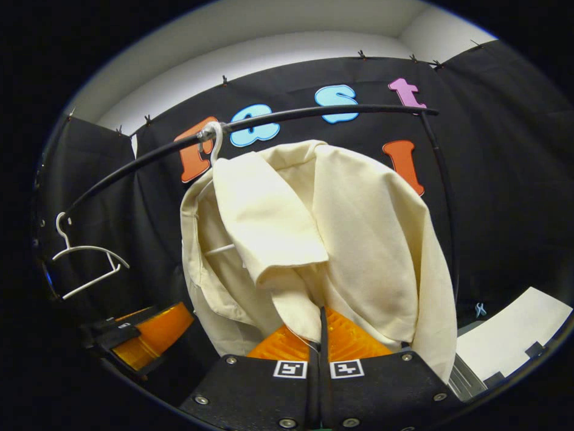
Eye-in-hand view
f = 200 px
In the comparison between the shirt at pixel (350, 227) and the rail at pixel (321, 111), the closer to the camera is the shirt.
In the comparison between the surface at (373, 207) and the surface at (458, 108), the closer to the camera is the surface at (373, 207).
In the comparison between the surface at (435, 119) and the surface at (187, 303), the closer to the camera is the surface at (435, 119).
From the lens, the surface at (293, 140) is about 30in away.
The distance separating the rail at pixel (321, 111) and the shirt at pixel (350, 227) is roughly 9in.
